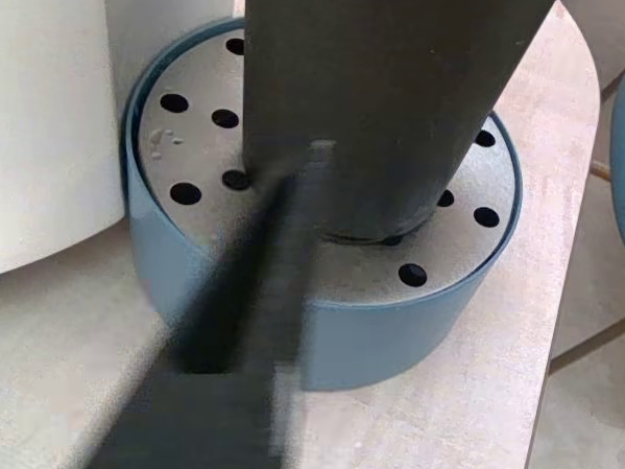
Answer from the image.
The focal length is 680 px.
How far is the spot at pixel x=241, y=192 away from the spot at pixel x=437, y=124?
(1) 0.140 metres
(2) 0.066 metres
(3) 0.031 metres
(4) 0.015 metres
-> 2
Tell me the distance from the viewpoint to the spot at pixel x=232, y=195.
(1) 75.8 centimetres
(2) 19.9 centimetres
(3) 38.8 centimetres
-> 2
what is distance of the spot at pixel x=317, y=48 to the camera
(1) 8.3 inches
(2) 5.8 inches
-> 2
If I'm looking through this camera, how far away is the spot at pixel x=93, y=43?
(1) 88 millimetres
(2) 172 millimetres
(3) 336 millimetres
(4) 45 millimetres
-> 2
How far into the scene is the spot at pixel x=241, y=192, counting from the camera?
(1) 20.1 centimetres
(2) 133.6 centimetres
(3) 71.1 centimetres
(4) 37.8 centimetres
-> 1
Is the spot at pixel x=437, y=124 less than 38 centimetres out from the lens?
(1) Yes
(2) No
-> 1
